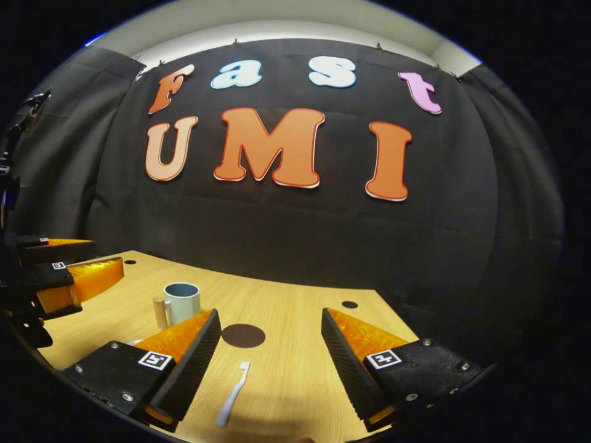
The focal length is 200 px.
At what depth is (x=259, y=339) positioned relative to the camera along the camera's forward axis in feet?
1.058

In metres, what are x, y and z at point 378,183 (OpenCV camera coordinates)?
(0.275, -0.143, 0.599)

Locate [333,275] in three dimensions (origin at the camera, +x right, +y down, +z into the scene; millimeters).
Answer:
(139, 215, 662)

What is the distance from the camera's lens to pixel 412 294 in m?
0.635

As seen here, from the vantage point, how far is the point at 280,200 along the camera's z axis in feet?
2.097

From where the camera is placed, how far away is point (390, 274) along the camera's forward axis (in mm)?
641

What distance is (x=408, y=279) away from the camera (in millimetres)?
632

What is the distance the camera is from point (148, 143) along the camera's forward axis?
2.153 ft

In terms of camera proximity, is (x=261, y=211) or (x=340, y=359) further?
(x=261, y=211)

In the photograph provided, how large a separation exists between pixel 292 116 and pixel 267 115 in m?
0.088

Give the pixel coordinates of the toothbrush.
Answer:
(228, 405)

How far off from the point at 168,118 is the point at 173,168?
0.301 m

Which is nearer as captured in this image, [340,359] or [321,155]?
[340,359]

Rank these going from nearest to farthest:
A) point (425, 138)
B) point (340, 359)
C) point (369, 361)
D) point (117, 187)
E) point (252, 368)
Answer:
point (369, 361)
point (340, 359)
point (252, 368)
point (425, 138)
point (117, 187)

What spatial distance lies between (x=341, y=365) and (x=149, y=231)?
3.034 feet

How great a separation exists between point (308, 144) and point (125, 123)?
3.285 ft

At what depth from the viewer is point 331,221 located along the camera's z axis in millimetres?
635

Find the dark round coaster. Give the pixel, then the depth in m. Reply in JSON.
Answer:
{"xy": [243, 336], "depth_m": 0.325}

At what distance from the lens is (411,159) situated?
0.575m
